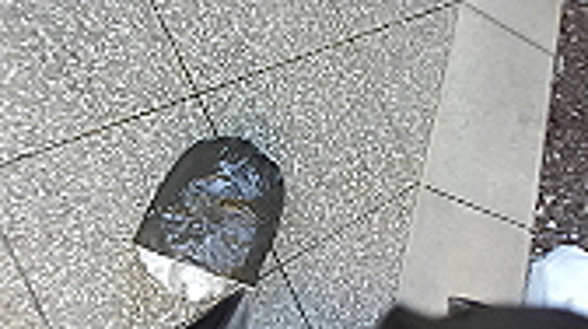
From the image, the width of the black trash bag at 208,225 is estimated at 29.0 centimeters.
